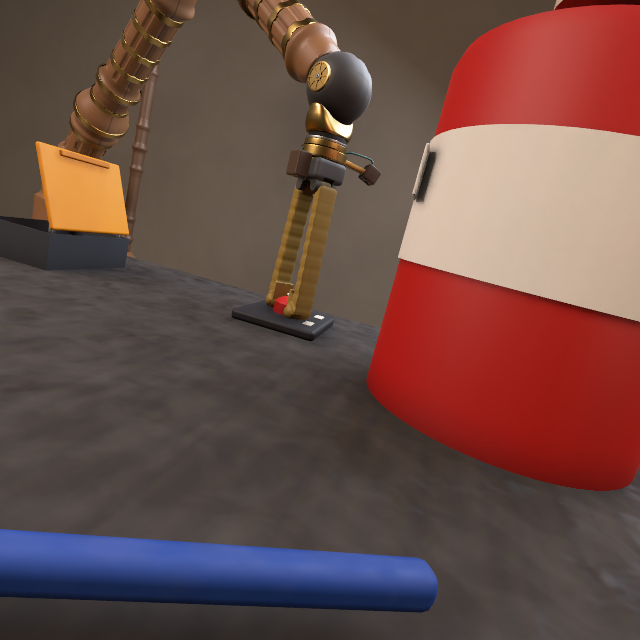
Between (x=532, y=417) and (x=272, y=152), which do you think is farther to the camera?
(x=272, y=152)

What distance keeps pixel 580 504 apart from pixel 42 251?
730 mm

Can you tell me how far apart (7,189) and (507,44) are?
2.875 metres

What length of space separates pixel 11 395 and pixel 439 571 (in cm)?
28.8

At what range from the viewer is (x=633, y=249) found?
1.069ft

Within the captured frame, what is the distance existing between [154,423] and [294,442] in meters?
0.100

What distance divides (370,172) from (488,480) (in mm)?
490

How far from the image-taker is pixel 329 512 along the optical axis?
255 mm

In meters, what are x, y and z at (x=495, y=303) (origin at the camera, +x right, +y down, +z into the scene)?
(0.145, -0.014, 0.363)

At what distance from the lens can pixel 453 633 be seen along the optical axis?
0.193 m

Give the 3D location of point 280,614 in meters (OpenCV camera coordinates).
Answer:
(-0.016, 0.121, 0.181)

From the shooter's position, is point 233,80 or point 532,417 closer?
point 532,417

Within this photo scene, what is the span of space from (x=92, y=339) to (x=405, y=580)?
0.373m

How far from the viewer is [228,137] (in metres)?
2.132

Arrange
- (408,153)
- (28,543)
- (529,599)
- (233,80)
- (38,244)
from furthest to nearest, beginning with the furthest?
(233,80) > (408,153) > (38,244) > (529,599) > (28,543)

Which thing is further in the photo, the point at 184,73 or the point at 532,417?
the point at 184,73

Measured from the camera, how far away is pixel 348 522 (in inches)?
9.86

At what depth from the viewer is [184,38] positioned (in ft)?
6.933

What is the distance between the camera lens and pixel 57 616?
0.517ft

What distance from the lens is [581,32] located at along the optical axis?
1.064 ft

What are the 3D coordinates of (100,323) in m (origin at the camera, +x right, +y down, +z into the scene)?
(-0.241, 0.004, 0.481)

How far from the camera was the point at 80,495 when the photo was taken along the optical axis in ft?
0.719

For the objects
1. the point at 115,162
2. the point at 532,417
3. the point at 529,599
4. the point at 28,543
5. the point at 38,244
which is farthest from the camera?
the point at 115,162
